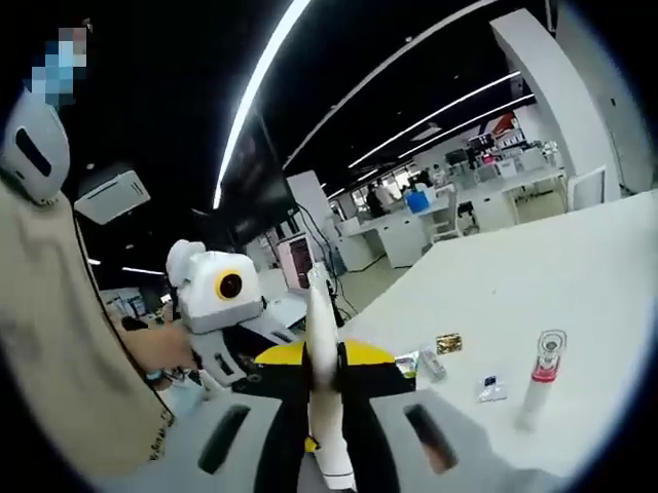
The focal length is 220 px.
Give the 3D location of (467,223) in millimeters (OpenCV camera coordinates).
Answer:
(2198, -357, 2856)

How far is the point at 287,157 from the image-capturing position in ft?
13.396

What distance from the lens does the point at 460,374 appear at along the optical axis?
0.315 meters

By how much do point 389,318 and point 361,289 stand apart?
8.278 feet

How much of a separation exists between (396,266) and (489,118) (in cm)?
464.9

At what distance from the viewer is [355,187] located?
17.152ft

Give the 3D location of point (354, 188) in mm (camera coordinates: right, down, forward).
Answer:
(690, -1441, 5238)

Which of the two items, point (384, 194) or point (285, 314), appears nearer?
point (285, 314)

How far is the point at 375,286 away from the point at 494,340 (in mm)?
2705

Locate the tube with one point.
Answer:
(320, 359)

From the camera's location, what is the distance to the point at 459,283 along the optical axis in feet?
2.117

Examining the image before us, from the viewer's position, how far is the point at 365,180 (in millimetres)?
5306

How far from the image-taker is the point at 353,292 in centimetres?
318.9

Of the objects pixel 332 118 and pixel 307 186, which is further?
pixel 307 186

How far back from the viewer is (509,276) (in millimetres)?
498

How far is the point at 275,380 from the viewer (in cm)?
7.0

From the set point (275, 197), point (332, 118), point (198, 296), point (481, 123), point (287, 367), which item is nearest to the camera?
point (287, 367)
